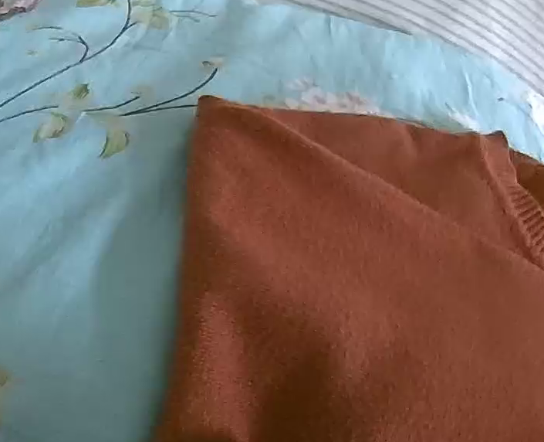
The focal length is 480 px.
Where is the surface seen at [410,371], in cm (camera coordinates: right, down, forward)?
(4.3, 4.2, 13.5)

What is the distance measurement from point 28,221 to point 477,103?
30.8 centimetres

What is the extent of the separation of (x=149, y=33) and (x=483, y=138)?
0.675ft

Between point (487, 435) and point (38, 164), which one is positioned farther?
point (38, 164)

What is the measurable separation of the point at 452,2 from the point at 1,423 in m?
0.420

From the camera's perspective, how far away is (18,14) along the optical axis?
0.276m

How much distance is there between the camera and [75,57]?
9.48 inches

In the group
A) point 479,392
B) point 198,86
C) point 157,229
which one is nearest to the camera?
point 479,392

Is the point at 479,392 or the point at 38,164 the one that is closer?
the point at 479,392

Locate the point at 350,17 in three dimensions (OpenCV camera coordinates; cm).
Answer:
(7.4, -16.9, 37.0)

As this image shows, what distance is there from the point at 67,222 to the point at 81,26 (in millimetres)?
174

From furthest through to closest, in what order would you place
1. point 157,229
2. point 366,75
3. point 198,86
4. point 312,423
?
1. point 366,75
2. point 198,86
3. point 157,229
4. point 312,423

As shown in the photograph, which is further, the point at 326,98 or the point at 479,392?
the point at 326,98

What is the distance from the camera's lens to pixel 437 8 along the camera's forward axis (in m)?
0.361

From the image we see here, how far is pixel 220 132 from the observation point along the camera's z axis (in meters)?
0.193

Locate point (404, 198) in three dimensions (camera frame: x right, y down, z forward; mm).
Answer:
(56, -11, 195)

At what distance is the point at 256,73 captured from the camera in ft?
0.866

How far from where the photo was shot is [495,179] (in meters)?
0.242

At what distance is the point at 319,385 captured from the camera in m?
0.123

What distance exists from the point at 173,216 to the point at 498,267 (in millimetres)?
136

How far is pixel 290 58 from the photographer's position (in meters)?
0.288

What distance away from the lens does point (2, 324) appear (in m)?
0.121
